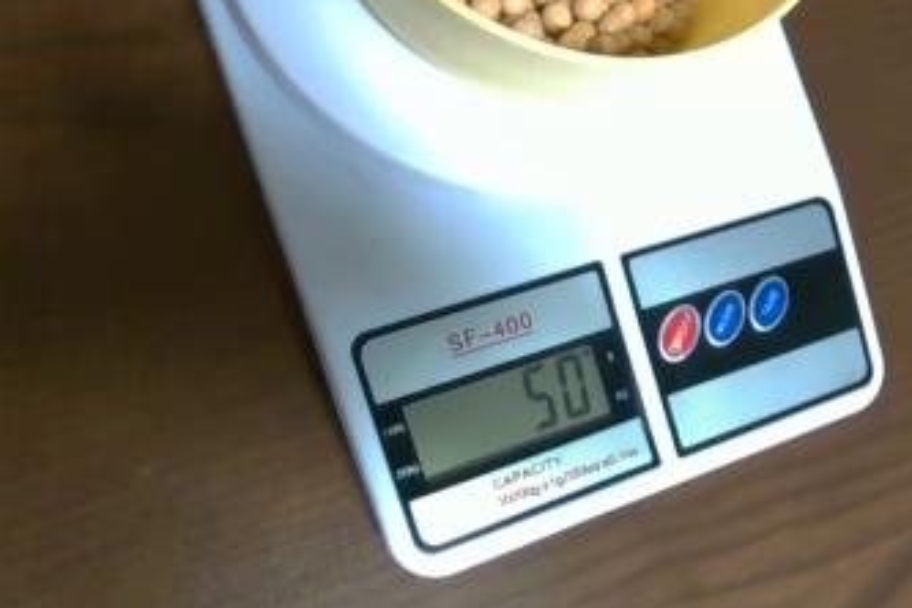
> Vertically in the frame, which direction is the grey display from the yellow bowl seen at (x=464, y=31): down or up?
down
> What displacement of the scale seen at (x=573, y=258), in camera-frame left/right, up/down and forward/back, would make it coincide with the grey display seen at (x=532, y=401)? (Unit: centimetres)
left 1.0 cm, then down 3.6 cm, then back 0.3 cm
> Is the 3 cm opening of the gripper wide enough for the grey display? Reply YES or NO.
YES
